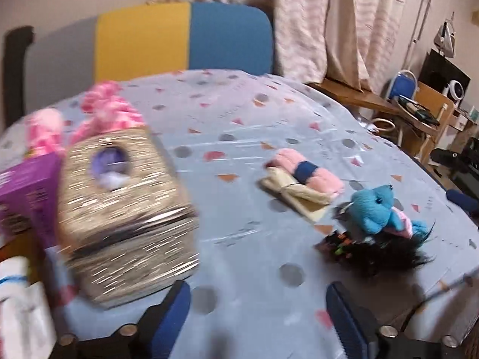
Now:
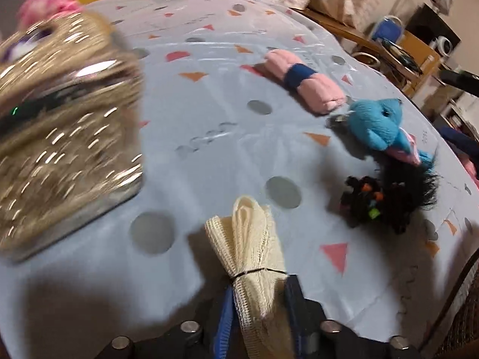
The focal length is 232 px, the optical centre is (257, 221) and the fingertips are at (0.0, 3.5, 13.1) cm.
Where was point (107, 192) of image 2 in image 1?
[175, 274]
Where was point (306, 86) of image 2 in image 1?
[311, 183]
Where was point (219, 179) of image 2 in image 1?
[248, 266]
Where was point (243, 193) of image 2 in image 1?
[263, 276]
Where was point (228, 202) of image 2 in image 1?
[253, 282]
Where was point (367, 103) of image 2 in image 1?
[363, 193]
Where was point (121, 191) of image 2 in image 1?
[184, 273]
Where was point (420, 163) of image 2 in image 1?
[413, 235]
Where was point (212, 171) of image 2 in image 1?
[243, 261]
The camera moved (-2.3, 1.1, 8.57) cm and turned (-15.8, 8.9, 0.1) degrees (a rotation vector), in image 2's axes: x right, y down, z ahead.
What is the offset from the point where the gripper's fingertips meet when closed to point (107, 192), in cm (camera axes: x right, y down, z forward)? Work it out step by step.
In image 1: (175, 274)
Lens distortion: too large to triangulate
Depth ≈ 11.5 cm
Right of the camera ≈ -8.9 cm
Down from the camera ≈ -1.7 cm
Offset = (right, down, depth) - fingertips = (-8.9, -1.7, 11.5) - (0.0, 3.5, 13.1) = (-8.9, -5.2, -1.6) cm
Would closing now pinch that exact spot? no
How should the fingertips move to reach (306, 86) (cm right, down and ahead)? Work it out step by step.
In image 1: (311, 183)
Lens distortion: too large to triangulate
Depth ≈ 24.2 cm
Right of the camera ≈ 5.9 cm
Down from the camera ≈ -16.3 cm
Offset = (right, down, depth) - fingertips = (5.9, -16.3, 24.2) - (0.0, 3.5, 13.1) = (5.9, -19.8, 11.1) cm
Would closing now pinch that exact spot? no
